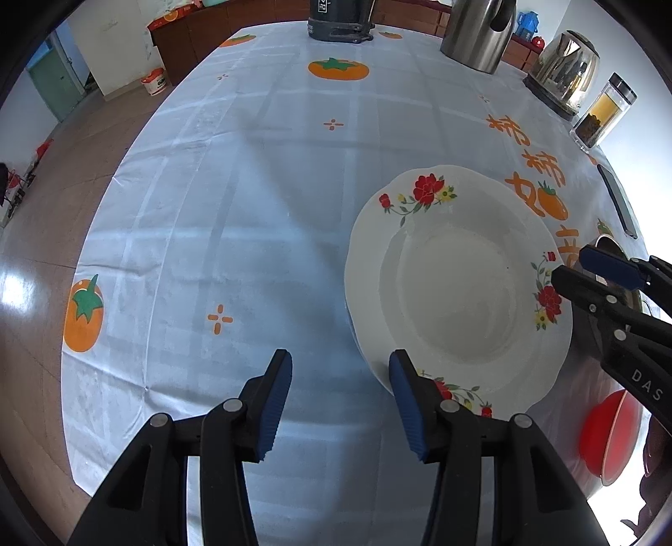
Prompt: For this image, determine the depth of the surface at (531, 372). In centimeters, please. Format: JSON
Response: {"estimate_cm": 13.4}

Prompt: Does the gap between the lens and the surface at (143, 172) exceed 50 centimeters? Format: JSON
Response: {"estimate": false}

Prompt: Which is closest to the camera between the surface at (227, 419) and the surface at (260, 505)? Format: JSON
Response: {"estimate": "surface at (227, 419)"}

Prompt: What's the depth to the surface at (452, 225) (centimeters)? Format: JSON
Response: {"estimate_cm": 17.7}

Prompt: In terms of distance to the camera, which is greater: the surface at (295, 210) or the surface at (458, 150)? Format: JSON
Response: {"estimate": "surface at (458, 150)"}

Prompt: Distance of the surface at (452, 225) relative to the surface at (143, 172) (centimeters)? Format: JSON
Response: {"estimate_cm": 32.7}

Prompt: Calculate the distance from the surface at (531, 372) to the surface at (458, 150). In centimeters, please. Format: JSON
Response: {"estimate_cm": 23.0}

